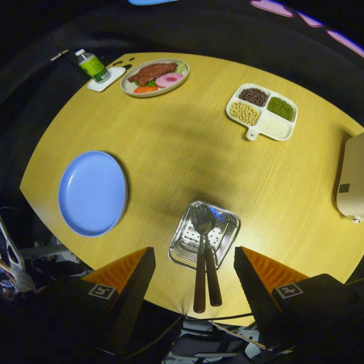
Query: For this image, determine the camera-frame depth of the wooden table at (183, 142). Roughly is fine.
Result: 355mm
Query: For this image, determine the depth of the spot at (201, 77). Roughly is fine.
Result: 398mm
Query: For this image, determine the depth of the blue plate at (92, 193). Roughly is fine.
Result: 362mm
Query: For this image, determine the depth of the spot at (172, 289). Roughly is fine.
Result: 283mm
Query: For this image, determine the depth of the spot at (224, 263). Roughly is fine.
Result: 279mm
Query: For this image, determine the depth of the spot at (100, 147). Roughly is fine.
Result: 394mm
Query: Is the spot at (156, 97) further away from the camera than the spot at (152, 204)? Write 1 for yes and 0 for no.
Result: 1
